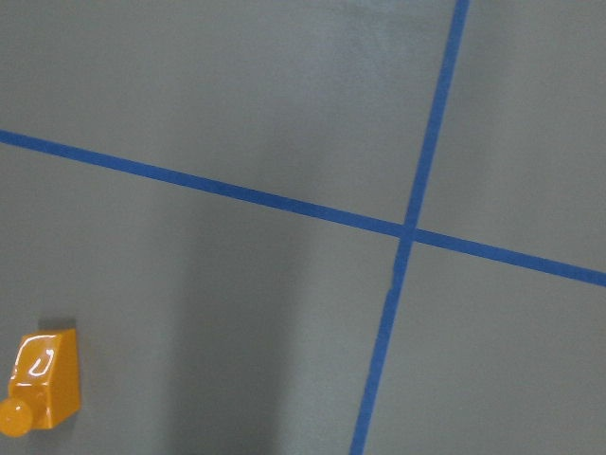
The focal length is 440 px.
The range from the camera to the spot at pixel x=335, y=30 is 32.9 cm.
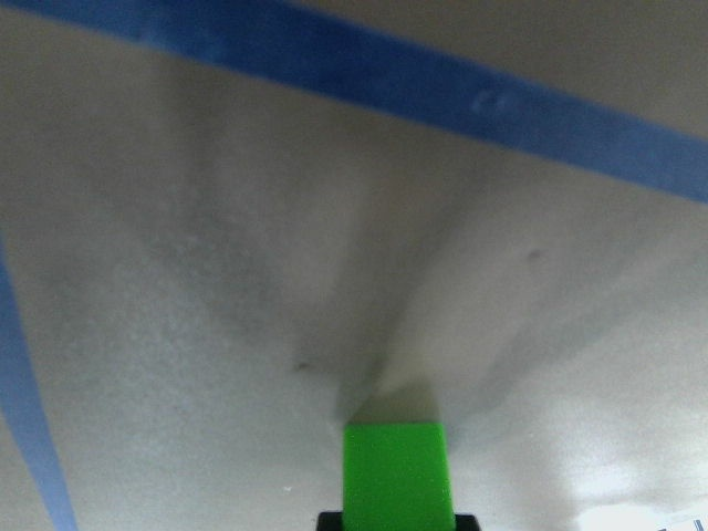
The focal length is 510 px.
The range from the camera to the spot at pixel x=162, y=58 is 6.0 cm.
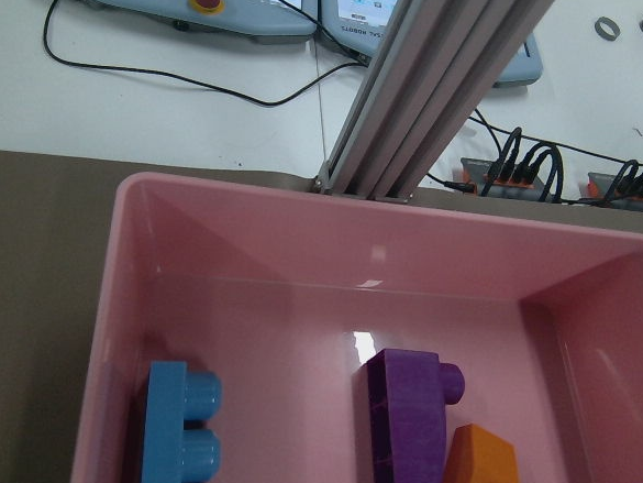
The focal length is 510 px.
The range from the camera to the spot at pixel x=443, y=284 is 36.4 cm.
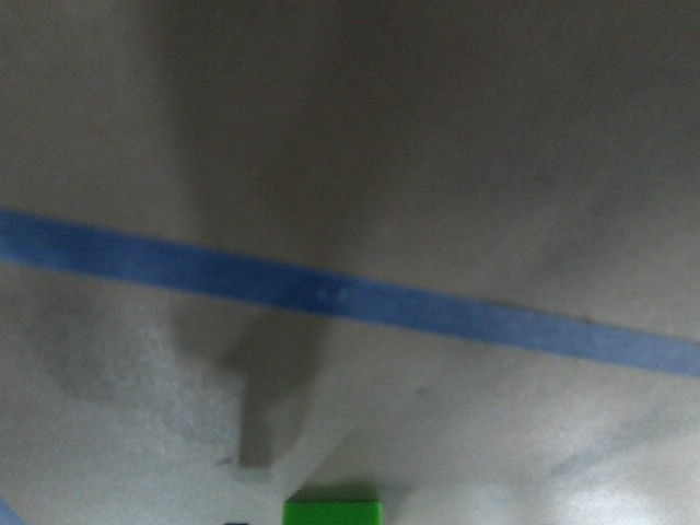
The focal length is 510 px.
The range from the camera to the spot at pixel x=631, y=260 is 6.7 cm.
